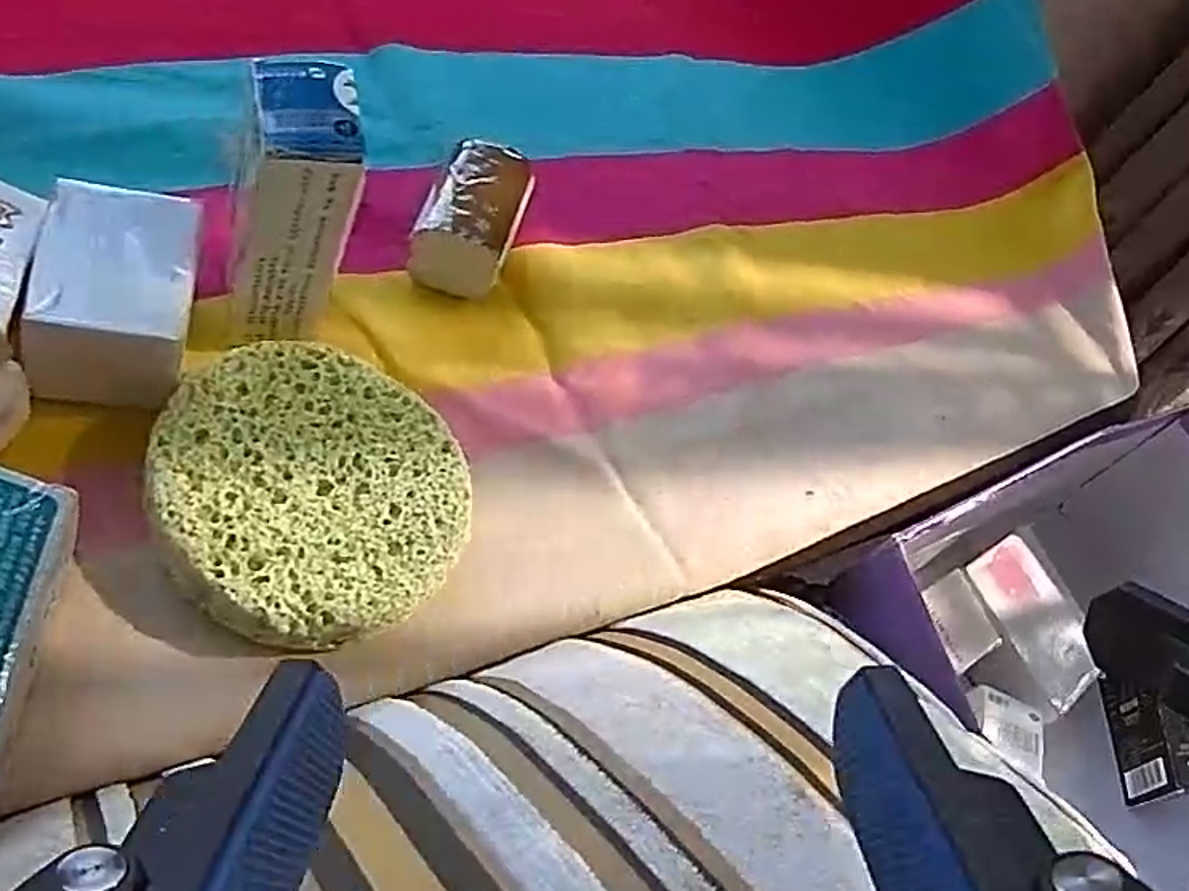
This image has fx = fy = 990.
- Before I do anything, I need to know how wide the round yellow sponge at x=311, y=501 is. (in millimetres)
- 77 mm
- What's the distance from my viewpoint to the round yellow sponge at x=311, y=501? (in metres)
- 0.224 m
